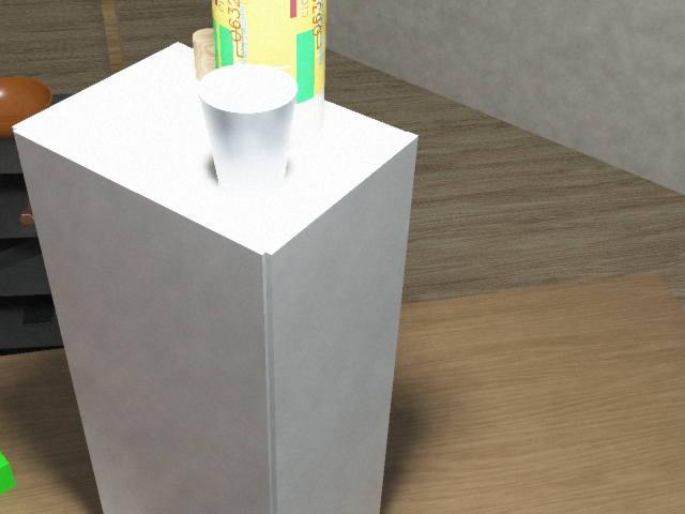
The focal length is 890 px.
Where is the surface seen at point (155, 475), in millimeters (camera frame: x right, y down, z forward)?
(-193, 227, 925)

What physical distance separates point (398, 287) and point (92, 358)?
0.304 m

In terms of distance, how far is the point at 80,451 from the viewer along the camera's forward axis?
1.193 meters

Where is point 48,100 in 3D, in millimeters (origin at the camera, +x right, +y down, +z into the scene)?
(-631, -337, 1922)

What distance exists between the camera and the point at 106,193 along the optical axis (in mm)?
698

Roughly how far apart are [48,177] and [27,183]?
0.125 ft

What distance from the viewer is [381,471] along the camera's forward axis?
103.2 cm

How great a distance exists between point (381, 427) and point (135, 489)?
0.911 feet

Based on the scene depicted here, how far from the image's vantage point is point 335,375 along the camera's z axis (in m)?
0.803

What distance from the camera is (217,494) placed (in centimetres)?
86.1

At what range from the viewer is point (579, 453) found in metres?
1.216

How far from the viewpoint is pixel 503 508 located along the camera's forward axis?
1.145 metres

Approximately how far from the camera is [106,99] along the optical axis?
30.55 inches

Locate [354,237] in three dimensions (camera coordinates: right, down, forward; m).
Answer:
(0.010, -0.016, 0.722)

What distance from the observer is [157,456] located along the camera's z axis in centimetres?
89.7
